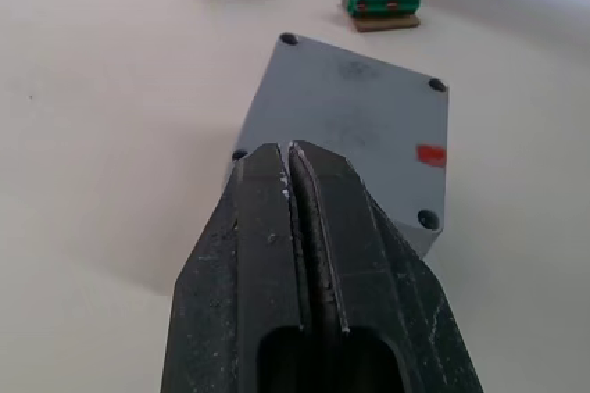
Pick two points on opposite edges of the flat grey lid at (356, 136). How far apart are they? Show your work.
Actual size ≈ 7.2 cm
Opposite edges: (255, 94), (445, 173)
Size in the image = √((445 - 255)² + (173 - 94)²) = 206 px
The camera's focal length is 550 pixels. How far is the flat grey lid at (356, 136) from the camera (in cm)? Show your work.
Depth = focal length · actual size / size in the image = 550 · 7.2 / 206 = 19.2 cm
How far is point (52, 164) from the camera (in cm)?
23.9
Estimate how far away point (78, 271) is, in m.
0.208
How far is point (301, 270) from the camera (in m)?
0.064
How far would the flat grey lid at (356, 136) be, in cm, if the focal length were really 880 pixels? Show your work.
Depth = focal length · actual size / size in the image = 880 · 7.2 / 206 = 30.8 cm
